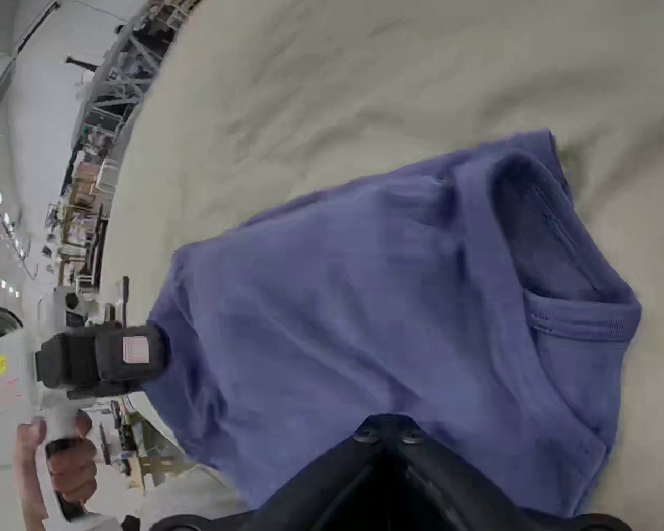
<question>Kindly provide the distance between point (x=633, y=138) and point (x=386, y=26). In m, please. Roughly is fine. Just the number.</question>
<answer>0.18</answer>
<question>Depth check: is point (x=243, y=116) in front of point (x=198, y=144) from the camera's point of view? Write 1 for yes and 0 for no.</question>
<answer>1</answer>
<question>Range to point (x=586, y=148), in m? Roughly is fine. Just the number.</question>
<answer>0.09</answer>
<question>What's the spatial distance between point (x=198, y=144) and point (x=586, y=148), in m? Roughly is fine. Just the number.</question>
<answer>0.38</answer>
